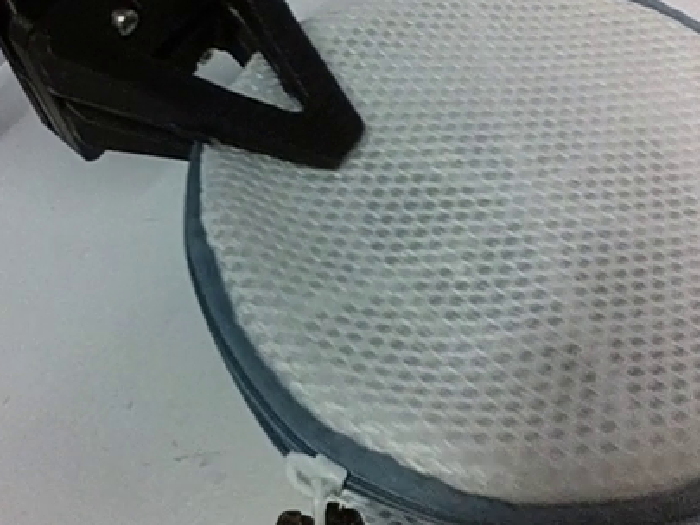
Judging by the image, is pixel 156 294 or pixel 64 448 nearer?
pixel 64 448

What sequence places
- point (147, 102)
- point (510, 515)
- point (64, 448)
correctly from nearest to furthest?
point (510, 515), point (147, 102), point (64, 448)

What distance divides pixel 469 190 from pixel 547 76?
0.04 m

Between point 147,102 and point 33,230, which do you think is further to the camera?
point 33,230

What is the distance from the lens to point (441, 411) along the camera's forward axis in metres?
0.10

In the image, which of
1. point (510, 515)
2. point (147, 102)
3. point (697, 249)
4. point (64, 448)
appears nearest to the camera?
point (510, 515)

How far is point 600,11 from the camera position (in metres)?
0.15

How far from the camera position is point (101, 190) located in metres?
0.36

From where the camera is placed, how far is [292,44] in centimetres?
14.2

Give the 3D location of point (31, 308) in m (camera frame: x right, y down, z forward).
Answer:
(-0.184, 0.028, 0.310)

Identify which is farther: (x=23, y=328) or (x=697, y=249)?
(x=23, y=328)

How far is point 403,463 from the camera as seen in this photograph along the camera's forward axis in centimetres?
9.0

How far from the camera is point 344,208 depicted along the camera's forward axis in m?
0.13

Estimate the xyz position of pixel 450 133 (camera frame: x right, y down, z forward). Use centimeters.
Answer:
(2.4, -3.1, 13.9)

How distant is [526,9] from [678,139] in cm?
5.9

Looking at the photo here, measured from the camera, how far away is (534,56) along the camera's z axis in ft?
0.49

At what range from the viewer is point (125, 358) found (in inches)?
10.93

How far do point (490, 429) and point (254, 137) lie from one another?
84 millimetres

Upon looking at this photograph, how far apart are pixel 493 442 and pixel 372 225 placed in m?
0.05

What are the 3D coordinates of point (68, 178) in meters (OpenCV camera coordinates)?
(-0.192, -0.056, 0.371)

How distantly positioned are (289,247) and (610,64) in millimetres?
100

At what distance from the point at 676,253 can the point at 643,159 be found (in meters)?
0.03

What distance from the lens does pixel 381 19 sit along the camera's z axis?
16.0 centimetres
